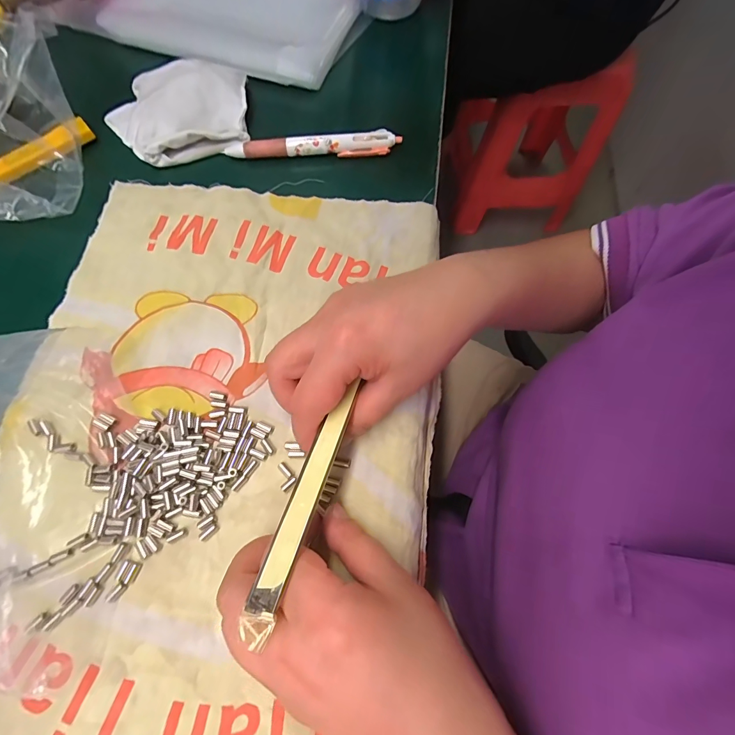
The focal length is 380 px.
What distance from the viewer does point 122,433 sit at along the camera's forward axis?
0.762 feet

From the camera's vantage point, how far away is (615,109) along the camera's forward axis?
2.926 ft

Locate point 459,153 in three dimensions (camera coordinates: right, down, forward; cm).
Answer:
(26.0, -60.6, 107.3)

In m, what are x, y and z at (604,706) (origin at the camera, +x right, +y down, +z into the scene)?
(0.106, 0.151, 0.169)

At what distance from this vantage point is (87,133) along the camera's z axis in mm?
312

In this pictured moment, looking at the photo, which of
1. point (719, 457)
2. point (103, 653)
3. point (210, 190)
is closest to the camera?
point (719, 457)

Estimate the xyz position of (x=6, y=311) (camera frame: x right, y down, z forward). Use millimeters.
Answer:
(-312, -48, 327)

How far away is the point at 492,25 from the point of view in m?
0.812

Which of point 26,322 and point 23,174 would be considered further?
point 26,322

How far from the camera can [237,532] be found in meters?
0.217

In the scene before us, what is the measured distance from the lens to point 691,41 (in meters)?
0.854

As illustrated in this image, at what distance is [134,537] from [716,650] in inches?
10.85

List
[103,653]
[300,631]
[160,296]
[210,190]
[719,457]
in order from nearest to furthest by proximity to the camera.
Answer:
[300,631] → [719,457] → [103,653] → [160,296] → [210,190]

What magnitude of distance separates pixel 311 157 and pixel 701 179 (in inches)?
64.06

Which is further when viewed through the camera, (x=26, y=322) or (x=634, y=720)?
(x=26, y=322)

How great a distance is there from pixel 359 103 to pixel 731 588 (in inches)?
16.50

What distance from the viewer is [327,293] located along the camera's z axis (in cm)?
27.0

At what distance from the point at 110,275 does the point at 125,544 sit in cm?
18.5

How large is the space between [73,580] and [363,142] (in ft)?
1.154

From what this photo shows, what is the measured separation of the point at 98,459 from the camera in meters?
0.228

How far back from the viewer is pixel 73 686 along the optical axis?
192 millimetres

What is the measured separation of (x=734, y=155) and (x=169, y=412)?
1846 millimetres

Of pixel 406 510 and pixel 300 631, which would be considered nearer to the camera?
pixel 300 631
